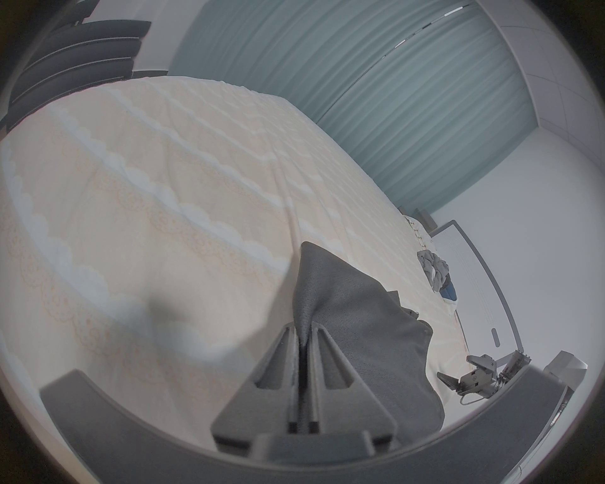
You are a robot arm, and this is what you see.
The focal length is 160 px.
What's the depth to the surface at (413, 167)?
A) 562 centimeters
B) 141 centimeters
C) 281 centimeters
D) 1125 centimeters
B
I'm trying to figure out if the surface at (318, 145) or the surface at (336, 135) is closer to the camera. Which?
A) the surface at (318, 145)
B) the surface at (336, 135)
A
quick q: the surface at (435, 204) farther from cam than the surface at (227, 176)?
A) Yes
B) No
A
Who's farther from the camera here, the surface at (434, 192) or the surface at (412, 239)?
A) the surface at (434, 192)
B) the surface at (412, 239)
A
Quick check: how far is the surface at (435, 204) from the surface at (413, 167)?
A) 278 centimeters
B) 574 centimeters
C) 135 centimeters
D) 65 centimeters
D
Give me the direct distance from the surface at (318, 145) to the surface at (434, 192).
A) 182 centimeters
B) 87 centimeters
C) 380 centimeters
A
